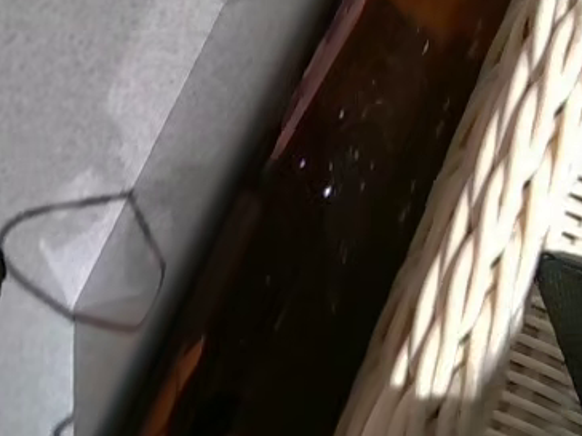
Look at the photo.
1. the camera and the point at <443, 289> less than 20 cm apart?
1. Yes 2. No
1
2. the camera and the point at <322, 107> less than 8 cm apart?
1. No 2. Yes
1
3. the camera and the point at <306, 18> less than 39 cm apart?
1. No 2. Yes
2
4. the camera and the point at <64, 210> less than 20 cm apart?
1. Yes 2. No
2
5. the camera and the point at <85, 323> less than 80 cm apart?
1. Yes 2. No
1
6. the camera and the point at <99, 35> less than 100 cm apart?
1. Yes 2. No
1
